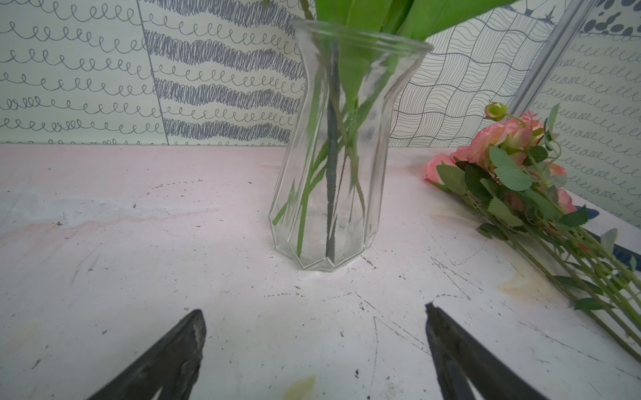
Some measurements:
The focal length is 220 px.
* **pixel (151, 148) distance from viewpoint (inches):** 13
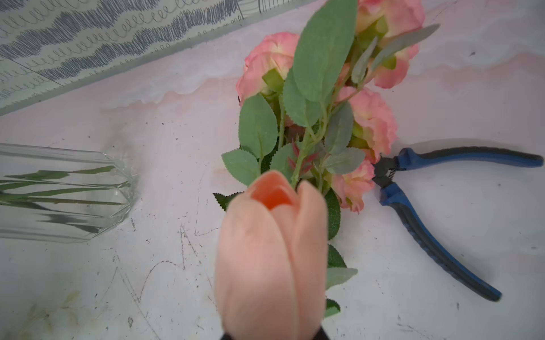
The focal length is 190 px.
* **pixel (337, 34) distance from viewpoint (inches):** 4
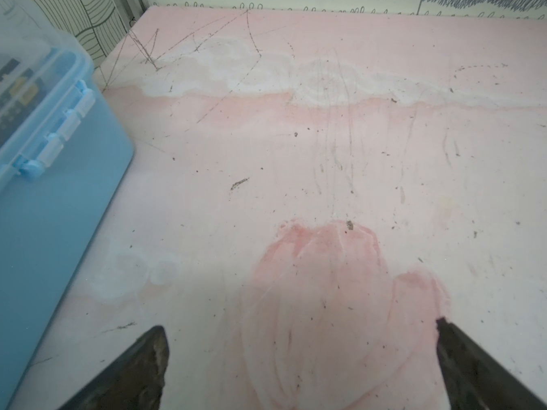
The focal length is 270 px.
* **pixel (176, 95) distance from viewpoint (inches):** 10
